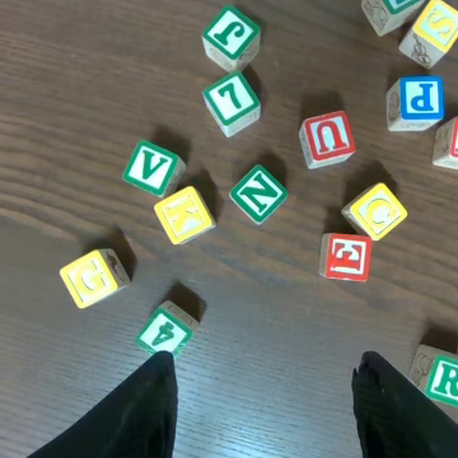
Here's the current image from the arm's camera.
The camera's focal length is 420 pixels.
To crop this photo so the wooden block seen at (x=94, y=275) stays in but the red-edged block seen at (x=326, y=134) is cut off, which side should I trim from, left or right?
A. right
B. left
A
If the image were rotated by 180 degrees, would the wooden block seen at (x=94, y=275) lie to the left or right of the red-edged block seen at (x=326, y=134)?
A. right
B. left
A
